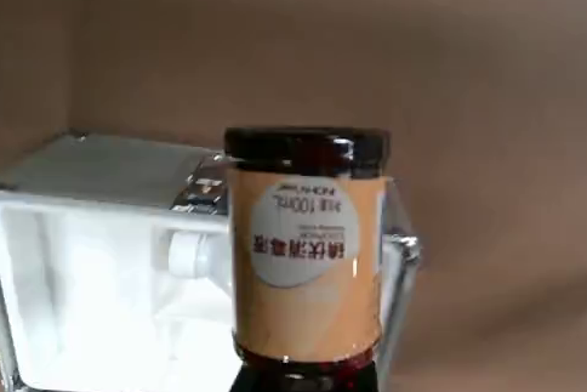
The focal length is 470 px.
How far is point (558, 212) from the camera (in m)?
0.396
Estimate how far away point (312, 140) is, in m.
0.106
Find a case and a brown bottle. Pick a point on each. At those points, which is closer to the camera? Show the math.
Case: pixel (108, 334), depth: about 32.1 cm
Brown bottle: pixel (305, 185), depth: about 10.8 cm
Compare the depths: 10.8 < 32.1
Closer: brown bottle
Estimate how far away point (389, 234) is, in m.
0.268
